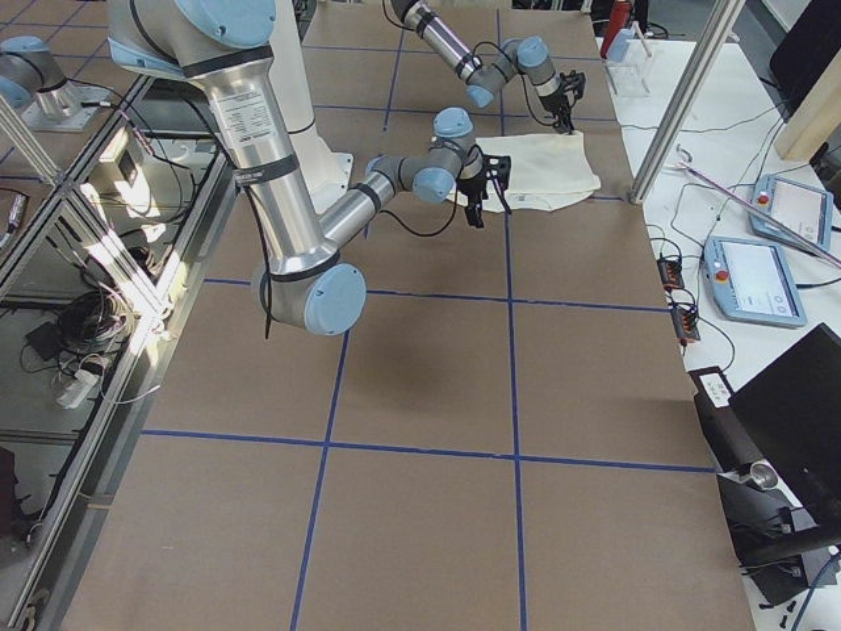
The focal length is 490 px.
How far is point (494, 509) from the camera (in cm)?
95.2
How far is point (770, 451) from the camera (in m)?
0.95
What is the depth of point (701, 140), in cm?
179.4
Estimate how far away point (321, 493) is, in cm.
96.7
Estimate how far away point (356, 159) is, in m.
1.54
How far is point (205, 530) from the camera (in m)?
0.93
